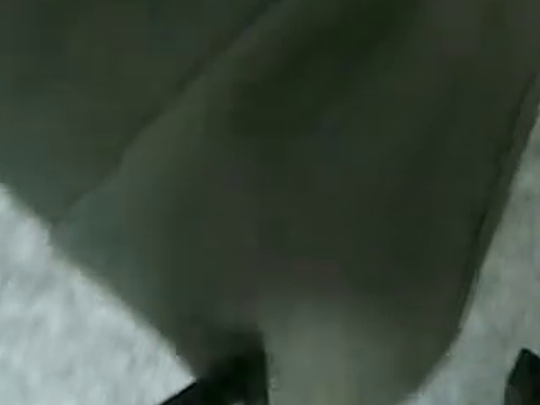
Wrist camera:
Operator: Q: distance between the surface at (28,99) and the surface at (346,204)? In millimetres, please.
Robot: 59 mm
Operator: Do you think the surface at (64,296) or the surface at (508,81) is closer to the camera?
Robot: the surface at (508,81)
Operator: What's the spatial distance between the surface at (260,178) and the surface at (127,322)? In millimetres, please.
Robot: 44 mm
